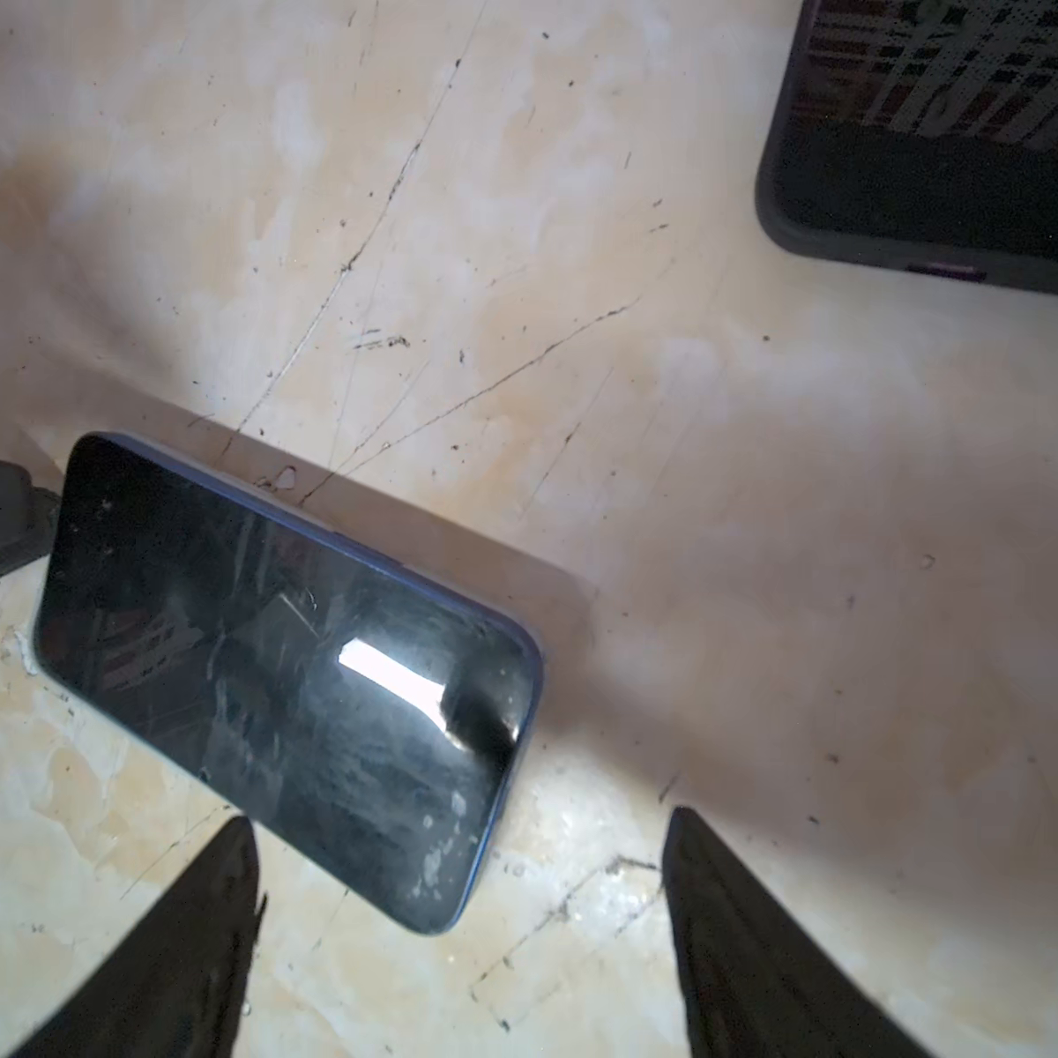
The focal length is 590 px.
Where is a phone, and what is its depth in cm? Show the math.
Pixel: (342, 692)
Edge pixels: (212, 789), (340, 535)
Apparent size = √((340 - 212)² + (789 - 535)²) = 284 px
Physical size ≈ 7.3 cm
Distance from the camera = focal length · physical size / apparent size = 590 · 7.3 / 284 = 15.2 cm
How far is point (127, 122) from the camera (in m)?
0.189
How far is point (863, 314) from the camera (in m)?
0.118
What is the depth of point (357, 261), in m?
0.158
